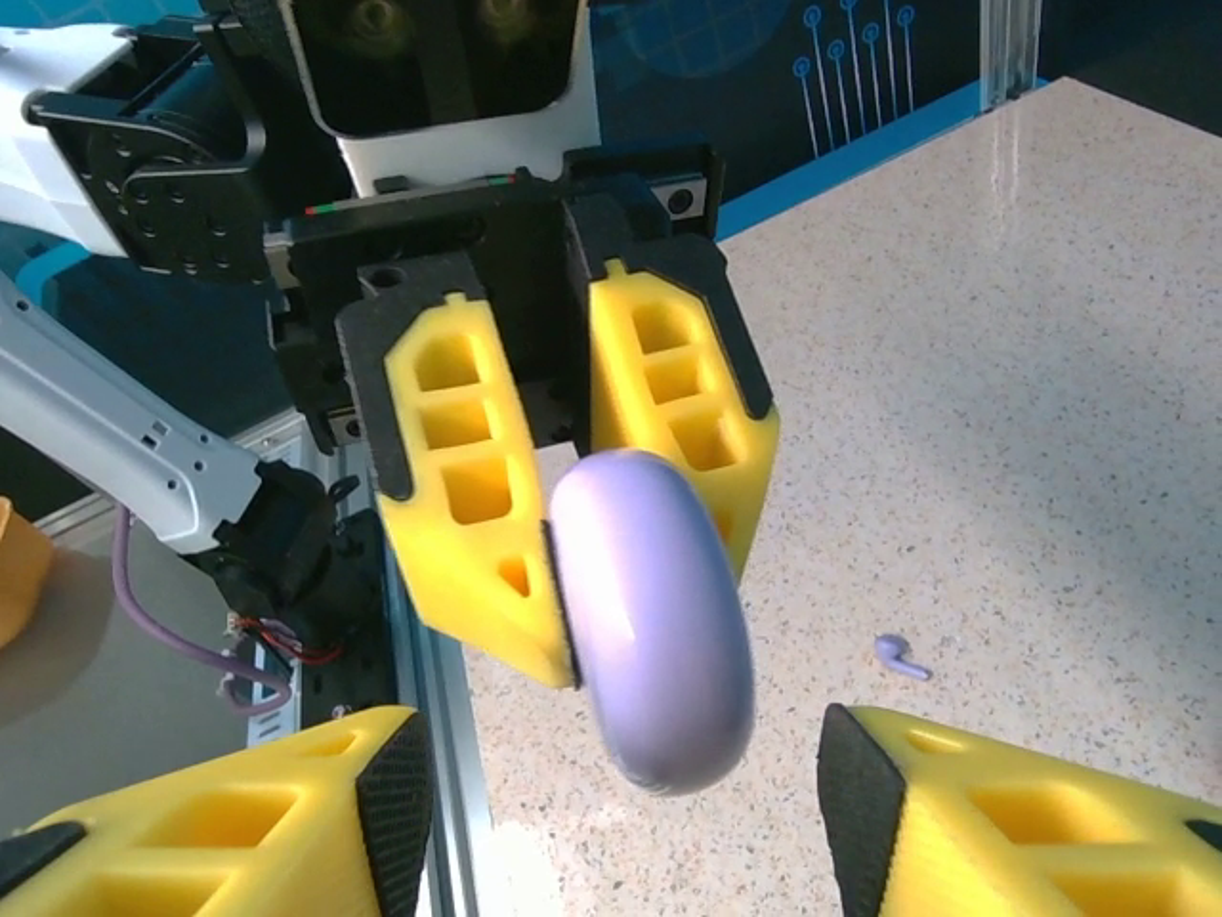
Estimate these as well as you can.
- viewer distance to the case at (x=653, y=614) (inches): 3.7
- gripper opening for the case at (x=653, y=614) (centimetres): 2.4
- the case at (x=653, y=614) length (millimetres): 47
